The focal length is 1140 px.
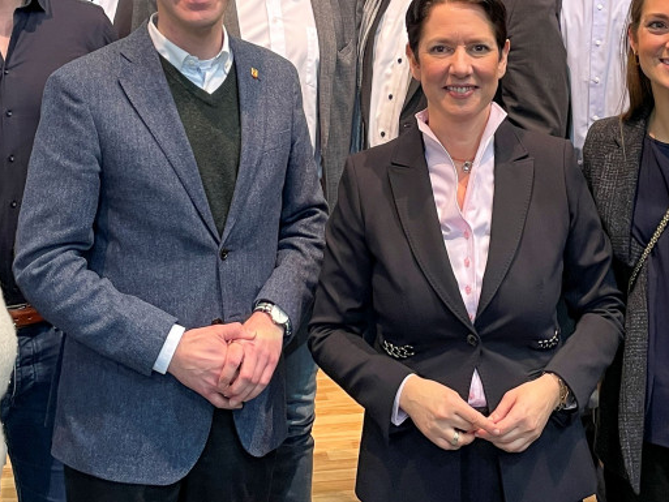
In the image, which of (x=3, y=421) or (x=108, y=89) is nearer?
(x=108, y=89)

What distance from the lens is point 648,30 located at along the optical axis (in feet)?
6.83

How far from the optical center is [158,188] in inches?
83.2

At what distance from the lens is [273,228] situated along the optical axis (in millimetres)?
2238

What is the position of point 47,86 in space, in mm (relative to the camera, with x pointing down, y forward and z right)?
(-311, 2186, -535)

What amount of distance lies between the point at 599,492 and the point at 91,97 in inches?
65.2

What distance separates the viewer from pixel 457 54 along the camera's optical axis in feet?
6.74

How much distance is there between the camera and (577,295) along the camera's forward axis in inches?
84.9

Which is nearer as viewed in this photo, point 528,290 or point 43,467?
point 528,290

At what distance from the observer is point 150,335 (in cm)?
208

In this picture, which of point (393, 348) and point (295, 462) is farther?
point (295, 462)

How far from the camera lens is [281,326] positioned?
2171 mm

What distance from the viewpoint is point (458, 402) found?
2.02 m

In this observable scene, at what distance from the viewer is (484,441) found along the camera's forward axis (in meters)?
2.08

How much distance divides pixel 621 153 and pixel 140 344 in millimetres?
959

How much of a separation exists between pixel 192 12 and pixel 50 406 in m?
0.91

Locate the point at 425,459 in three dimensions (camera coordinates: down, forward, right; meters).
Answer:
(0.37, 2.10, 0.17)

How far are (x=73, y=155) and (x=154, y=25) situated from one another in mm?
309

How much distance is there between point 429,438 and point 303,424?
0.87m

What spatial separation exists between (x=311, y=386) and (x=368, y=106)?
0.71 m

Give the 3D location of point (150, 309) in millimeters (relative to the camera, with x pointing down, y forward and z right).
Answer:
(100, 2097, -323)
